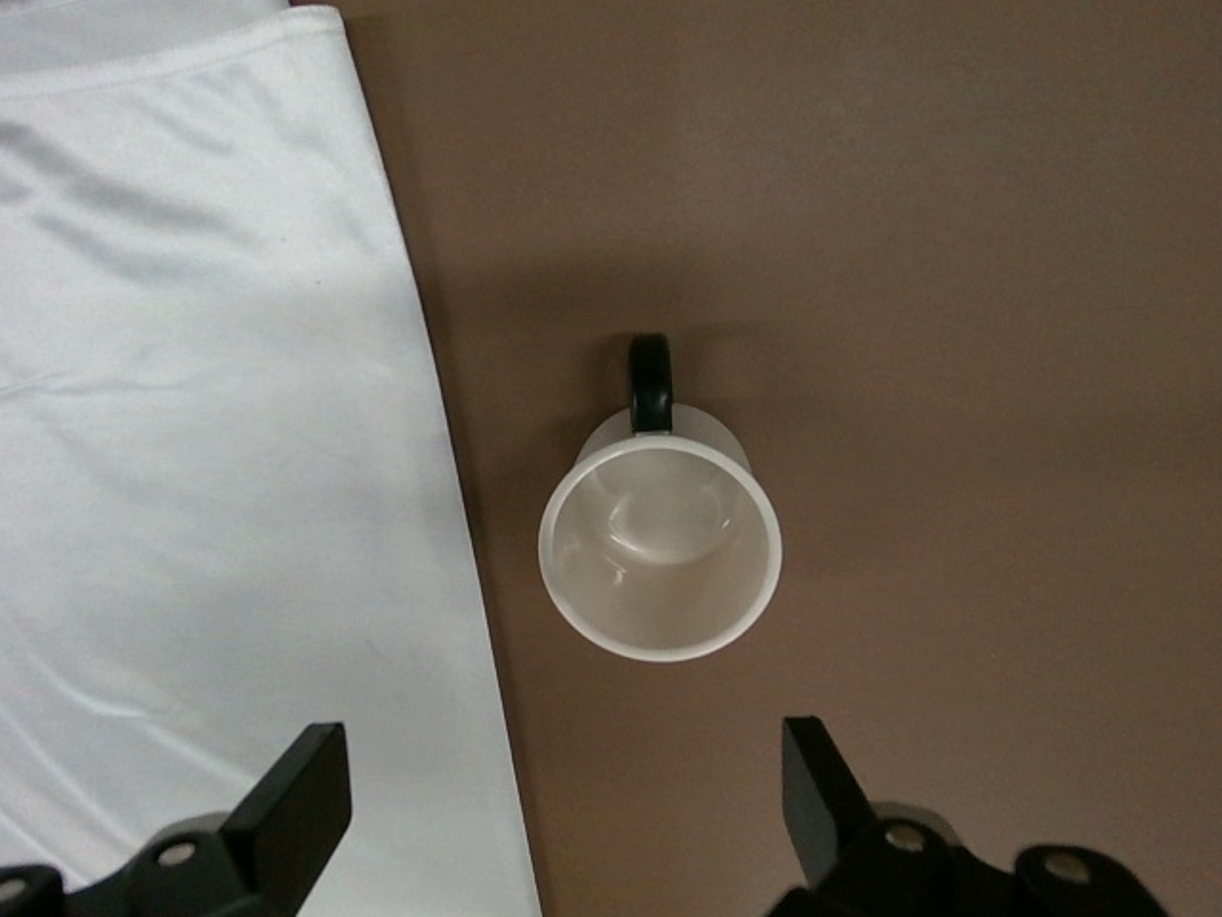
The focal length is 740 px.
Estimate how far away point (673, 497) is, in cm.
37.1
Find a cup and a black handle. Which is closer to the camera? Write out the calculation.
Cup: at (659, 533), depth ≈ 37.7 cm
Black handle: at (652, 348), depth ≈ 30.0 cm
Comparison: 30.0 < 37.7
Answer: black handle
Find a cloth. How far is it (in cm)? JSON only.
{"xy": [235, 545], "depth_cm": 39.9}
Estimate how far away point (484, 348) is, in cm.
35.8
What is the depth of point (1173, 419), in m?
0.34
